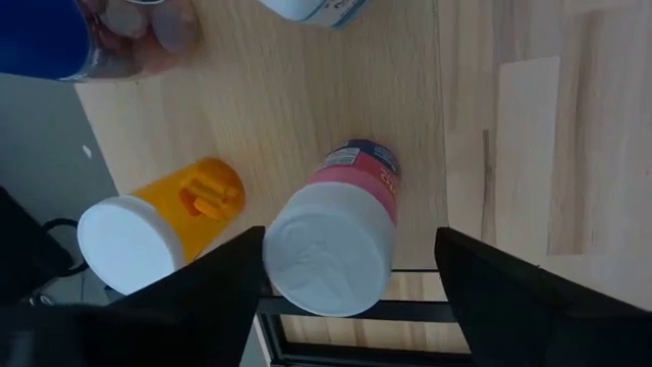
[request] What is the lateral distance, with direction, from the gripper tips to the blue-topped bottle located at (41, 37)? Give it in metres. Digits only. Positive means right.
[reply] -0.091
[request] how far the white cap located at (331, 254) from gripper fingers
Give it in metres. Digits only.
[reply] 0.018
